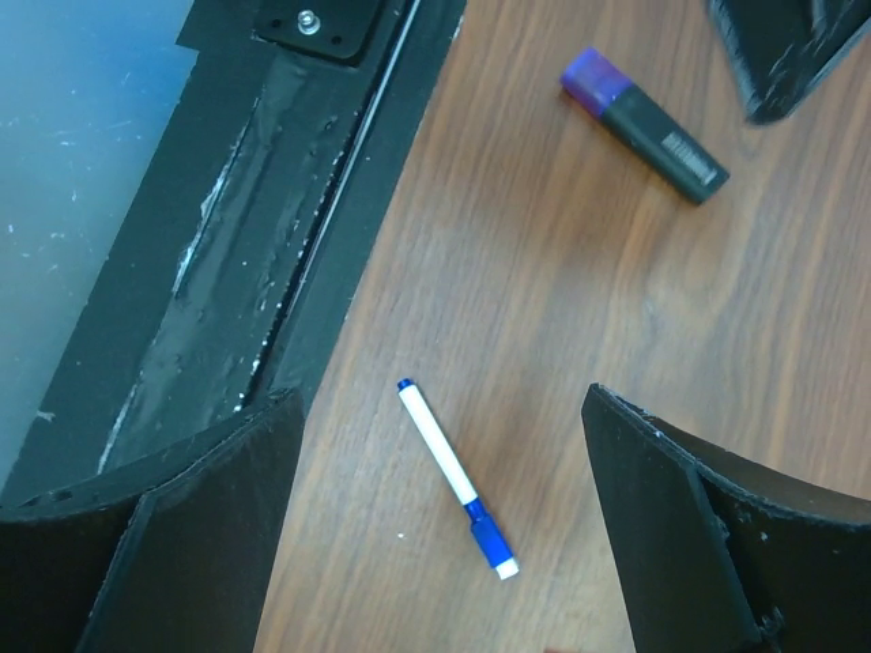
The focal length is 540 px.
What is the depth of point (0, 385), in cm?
30.8
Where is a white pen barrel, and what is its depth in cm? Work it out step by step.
Position in the image: (410, 395)
Edges: (405, 387), (471, 501)
Apparent size = √((471 − 405)² + (501 − 387)²) = 132 px
Physical size ≈ 6.7 cm
Depth = focal length × physical size ÷ apparent size = 540 × 6.7 ÷ 132 = 27.4 cm
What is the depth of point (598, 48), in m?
0.309
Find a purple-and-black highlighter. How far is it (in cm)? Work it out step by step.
Position in the image: (594, 80)
Edges: (571, 62), (716, 188)
Apparent size = √((716 − 571)² + (188 − 62)²) = 192 px
Physical size ≈ 10.4 cm
Depth = focal length × physical size ÷ apparent size = 540 × 10.4 ÷ 192 = 29.2 cm
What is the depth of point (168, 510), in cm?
7.8
